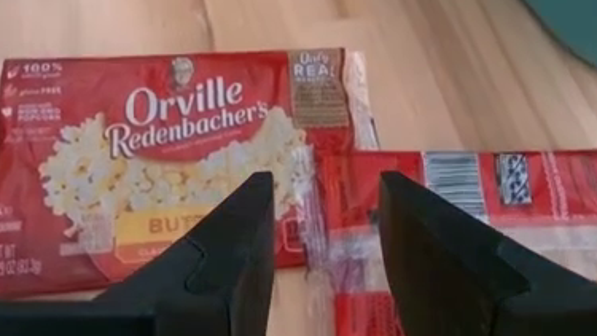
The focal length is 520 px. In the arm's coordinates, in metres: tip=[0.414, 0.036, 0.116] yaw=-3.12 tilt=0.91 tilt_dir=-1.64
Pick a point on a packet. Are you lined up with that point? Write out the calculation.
Packet: pixel (575, 201)
Going straight down, the gripper lands at: (272, 299)
Offset right in the picture: about 0.142 m
Offset up in the picture: about 0.045 m
Picture right, in the arm's axes = (cos(yaw), sin(yaw)) = (cos(-3.12), sin(-3.12)) = (-1.000, -0.022)
Picture up, in the arm's axes = (-sin(yaw), cos(yaw)) = (0.022, -1.000)
Move = offset right * picture right + offset up * picture up = 0.142 * (-1.000, -0.022) + 0.045 * (0.022, -1.000) = (-0.141, -0.048) m
Goal = tip + move = (0.414, 0.036) + (-0.141, -0.048) = (0.273, -0.012) m
Distance to move = sqrt((-0.141)^2 + (-0.048)^2) = 0.149 m
Lined up (within 0.02 m)? 0.149 >= 0.02, so no
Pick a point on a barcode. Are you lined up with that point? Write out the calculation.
Barcode: pixel (451, 168)
Going straight down, the gripper lands at: (272, 299)
Offset right in the picture: about 0.079 m
Offset up in the picture: about 0.055 m
Picture right, in the arm's axes = (cos(yaw), sin(yaw)) = (cos(-3.12), sin(-3.12)) = (-1.000, -0.022)
Picture up, in the arm's axes = (-sin(yaw), cos(yaw)) = (0.022, -1.000)
Move = offset right * picture right + offset up * picture up = 0.079 * (-1.000, -0.022) + 0.055 * (0.022, -1.000) = (-0.078, -0.057) m
Goal = tip + move = (0.414, 0.036) + (-0.078, -0.057) = (0.336, -0.021) m
Distance to move = sqrt((-0.078)^2 + (-0.057)^2) = 0.097 m
Lined up (within 0.02 m)? 0.097 >= 0.02, so no
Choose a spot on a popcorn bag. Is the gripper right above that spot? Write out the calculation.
Popcorn bag: pixel (136, 136)
Going straight down, the gripper lands at: (272, 299)
Offset right in the picture: about -0.063 m
Offset up in the picture: about 0.064 m
Picture right, in the arm's axes = (cos(yaw), sin(yaw)) = (cos(-3.12), sin(-3.12)) = (-1.000, -0.022)
Picture up, in the arm's axes = (-sin(yaw), cos(yaw)) = (0.022, -1.000)
Move = offset right * picture right + offset up * picture up = -0.063 * (-1.000, -0.022) + 0.064 * (0.022, -1.000) = (0.064, -0.063) m
Goal = tip + move = (0.414, 0.036) + (0.064, -0.063) = (0.478, -0.027) m
Distance to move = sqrt(0.064^2 + (-0.063)^2) = 0.090 m
Lined up (within 0.02 m)? 0.090 >= 0.02, so no
